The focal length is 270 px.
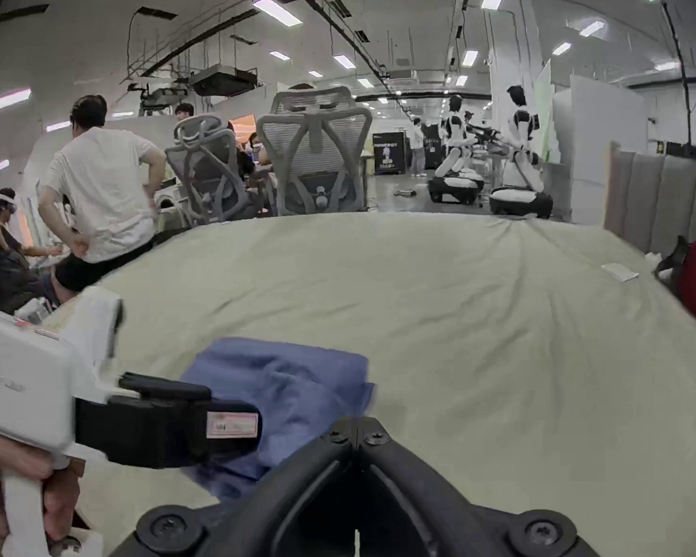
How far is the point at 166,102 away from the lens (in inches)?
206.80

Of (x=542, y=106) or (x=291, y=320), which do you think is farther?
(x=542, y=106)

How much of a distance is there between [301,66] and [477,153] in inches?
231.05

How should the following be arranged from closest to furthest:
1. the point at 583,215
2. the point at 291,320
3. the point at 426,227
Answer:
1. the point at 291,320
2. the point at 426,227
3. the point at 583,215

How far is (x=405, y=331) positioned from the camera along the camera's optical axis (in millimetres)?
362

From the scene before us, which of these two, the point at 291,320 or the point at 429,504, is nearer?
the point at 429,504

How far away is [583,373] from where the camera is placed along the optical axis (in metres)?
0.233

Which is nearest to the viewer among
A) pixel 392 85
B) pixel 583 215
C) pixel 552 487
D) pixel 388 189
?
pixel 552 487

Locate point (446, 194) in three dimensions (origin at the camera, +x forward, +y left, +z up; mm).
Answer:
(3421, -1328, 1167)

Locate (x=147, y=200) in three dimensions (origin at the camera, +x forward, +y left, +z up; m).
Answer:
(1.098, 1.016, 0.409)

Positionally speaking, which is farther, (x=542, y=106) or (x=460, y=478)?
(x=542, y=106)

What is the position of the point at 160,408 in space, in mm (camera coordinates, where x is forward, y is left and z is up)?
(119, 109, -72)

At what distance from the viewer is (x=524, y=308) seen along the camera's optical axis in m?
0.376

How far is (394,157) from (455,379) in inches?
279.07

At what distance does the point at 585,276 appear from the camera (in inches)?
17.42

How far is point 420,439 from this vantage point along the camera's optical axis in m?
0.213

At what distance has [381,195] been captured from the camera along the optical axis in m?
4.431

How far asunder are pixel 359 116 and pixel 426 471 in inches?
49.14

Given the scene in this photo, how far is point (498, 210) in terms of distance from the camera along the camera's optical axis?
2567 mm

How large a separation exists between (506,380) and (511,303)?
0.584 ft

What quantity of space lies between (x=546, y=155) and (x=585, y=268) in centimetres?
314.0

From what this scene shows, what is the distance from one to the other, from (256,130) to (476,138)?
2911mm

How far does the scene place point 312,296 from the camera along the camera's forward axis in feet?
1.575
